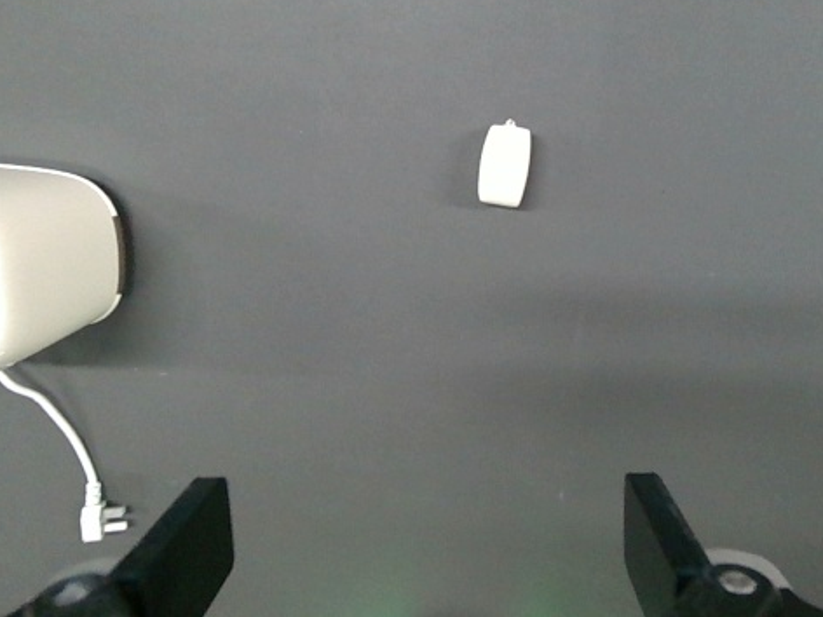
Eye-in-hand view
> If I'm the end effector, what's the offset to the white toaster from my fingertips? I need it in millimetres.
301 to the left, 36 up, 286 forward
